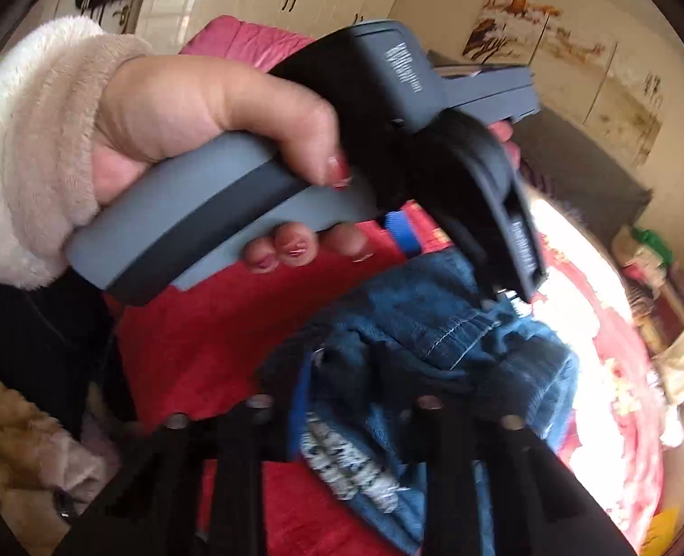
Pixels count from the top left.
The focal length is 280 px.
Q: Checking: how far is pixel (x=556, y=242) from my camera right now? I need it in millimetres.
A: 555
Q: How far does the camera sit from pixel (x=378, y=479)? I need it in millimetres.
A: 103
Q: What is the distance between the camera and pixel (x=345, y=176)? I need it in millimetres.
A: 95
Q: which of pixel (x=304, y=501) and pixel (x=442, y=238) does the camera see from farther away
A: pixel (x=442, y=238)
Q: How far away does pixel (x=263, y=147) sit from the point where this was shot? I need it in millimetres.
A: 78
